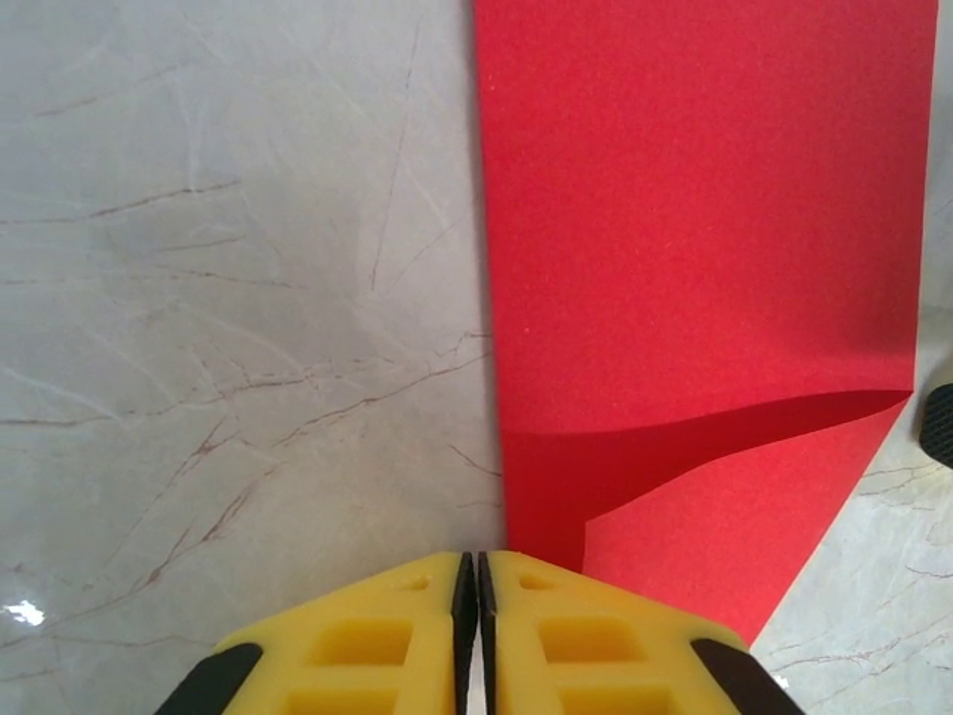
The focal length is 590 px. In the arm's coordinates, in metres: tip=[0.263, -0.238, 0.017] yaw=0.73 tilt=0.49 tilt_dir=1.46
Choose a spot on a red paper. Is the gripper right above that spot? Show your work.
Red paper: at (706, 167)
Spot straight below the gripper: (470, 577)
Gap right in the image: about 0.042 m
Gap up in the image: about 0.066 m
Image right, in the arm's axes = (cos(yaw), sin(yaw)) = (cos(0.73), sin(0.73)) = (0.745, 0.667)
Image up, in the arm's axes = (-sin(yaw), cos(yaw)) = (-0.667, 0.745)
Move = gap right * image right + gap up * image up = 0.042 * (0.745, 0.667) + 0.066 * (-0.667, 0.745) = (-0.013, 0.077) m
Goal = tip + move = (0.263, -0.238) + (-0.013, 0.077) = (0.250, -0.161) m
Length of the move = sqrt((-0.013)^2 + 0.077^2) = 0.078 m
Lined up (within 0.02 m)? 0.078 >= 0.02, so no
